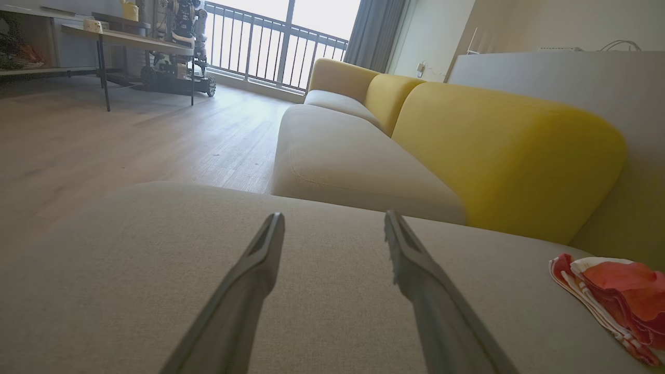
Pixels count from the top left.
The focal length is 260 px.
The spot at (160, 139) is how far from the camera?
57.3 inches
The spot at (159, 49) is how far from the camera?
67.2 inches
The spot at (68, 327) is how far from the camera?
7.5 inches
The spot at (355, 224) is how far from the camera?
16.5 inches
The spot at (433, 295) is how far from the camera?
2.7 inches
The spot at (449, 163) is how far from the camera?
38.5 inches
